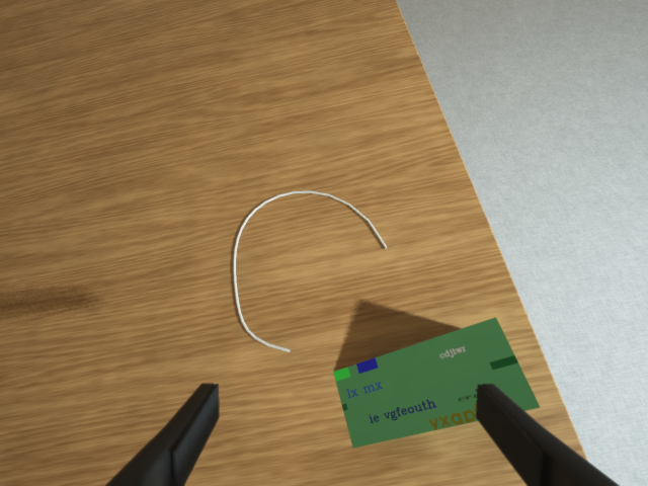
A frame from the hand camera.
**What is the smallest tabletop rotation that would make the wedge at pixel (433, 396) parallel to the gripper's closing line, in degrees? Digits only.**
15

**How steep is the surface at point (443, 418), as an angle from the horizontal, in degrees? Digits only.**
26

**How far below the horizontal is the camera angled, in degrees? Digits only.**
65

